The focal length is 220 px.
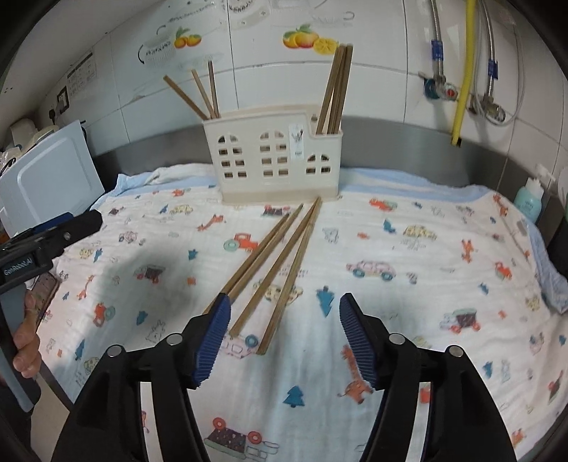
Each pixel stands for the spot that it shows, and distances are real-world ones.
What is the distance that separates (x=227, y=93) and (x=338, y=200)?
0.30 metres

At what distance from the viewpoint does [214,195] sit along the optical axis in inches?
14.69

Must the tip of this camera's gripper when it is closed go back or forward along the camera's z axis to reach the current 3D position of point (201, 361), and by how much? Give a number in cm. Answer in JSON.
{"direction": "back", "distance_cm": 6.0}

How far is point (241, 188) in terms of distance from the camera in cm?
32.6

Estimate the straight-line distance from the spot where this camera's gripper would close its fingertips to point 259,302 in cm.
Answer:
8.8

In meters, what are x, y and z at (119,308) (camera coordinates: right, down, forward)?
(-0.202, 0.083, 0.205)

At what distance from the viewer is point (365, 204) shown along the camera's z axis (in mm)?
324

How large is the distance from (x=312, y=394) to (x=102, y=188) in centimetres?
68.1

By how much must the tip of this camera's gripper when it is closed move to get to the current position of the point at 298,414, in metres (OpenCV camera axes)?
(0.010, 0.097, 0.000)

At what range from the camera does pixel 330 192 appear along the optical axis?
0.33 meters

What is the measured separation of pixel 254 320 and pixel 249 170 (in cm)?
20.8

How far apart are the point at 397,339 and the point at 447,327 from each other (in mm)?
158

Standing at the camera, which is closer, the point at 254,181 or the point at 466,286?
the point at 466,286

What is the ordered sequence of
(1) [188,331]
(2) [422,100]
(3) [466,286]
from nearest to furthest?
1. (1) [188,331]
2. (3) [466,286]
3. (2) [422,100]

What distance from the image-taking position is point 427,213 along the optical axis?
0.977 ft

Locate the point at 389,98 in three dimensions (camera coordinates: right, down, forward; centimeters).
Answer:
(20.1, -27.0, 31.3)

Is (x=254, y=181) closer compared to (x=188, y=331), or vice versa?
(x=188, y=331)

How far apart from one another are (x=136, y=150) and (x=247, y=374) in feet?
1.82

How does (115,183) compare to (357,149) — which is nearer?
(357,149)

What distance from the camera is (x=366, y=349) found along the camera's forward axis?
0.07 meters

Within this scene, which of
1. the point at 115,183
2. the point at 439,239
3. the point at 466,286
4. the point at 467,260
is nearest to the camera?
the point at 466,286

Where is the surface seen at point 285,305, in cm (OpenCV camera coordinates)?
(0.2, 6.1, 20.6)

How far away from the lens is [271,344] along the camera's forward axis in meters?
0.18

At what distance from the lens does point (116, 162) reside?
0.45 meters

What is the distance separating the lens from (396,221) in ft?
0.95

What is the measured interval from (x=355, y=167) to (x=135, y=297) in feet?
1.41

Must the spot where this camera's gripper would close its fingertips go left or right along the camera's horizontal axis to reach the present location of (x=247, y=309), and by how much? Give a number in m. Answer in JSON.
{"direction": "left", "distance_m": 0.036}
